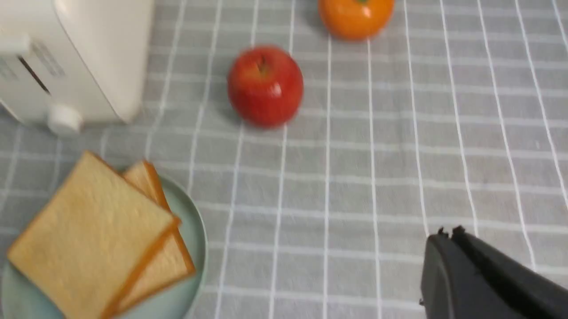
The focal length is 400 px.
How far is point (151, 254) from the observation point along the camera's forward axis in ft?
1.173

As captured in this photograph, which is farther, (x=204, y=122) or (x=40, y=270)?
(x=204, y=122)

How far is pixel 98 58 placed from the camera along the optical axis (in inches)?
14.28

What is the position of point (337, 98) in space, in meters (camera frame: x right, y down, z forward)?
(0.053, -0.080, 0.472)

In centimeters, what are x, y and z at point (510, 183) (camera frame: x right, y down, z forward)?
(22.4, 1.7, 41.6)

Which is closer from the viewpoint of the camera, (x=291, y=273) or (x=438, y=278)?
(x=438, y=278)

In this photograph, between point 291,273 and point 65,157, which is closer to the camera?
point 291,273

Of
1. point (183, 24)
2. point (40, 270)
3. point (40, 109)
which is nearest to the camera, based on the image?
point (40, 270)

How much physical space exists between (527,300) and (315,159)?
359mm

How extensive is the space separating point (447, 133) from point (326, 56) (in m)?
0.172

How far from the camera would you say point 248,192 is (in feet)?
1.383

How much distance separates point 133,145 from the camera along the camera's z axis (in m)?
0.446

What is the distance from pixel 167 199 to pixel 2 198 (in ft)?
0.596

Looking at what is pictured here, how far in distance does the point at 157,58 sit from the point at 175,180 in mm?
175

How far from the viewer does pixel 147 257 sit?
13.99 inches

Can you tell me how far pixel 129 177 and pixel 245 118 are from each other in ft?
0.424

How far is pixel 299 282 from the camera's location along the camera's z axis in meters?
0.378

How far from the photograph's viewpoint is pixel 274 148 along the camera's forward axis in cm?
44.5

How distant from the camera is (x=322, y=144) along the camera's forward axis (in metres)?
0.446

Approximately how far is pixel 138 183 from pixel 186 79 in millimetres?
163

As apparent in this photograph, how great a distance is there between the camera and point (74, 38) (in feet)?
1.101

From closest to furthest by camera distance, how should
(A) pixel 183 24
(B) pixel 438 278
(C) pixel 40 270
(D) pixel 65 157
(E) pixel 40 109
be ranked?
(B) pixel 438 278, (C) pixel 40 270, (E) pixel 40 109, (D) pixel 65 157, (A) pixel 183 24

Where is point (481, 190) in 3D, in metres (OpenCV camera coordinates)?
(0.193, 0.025, 0.413)
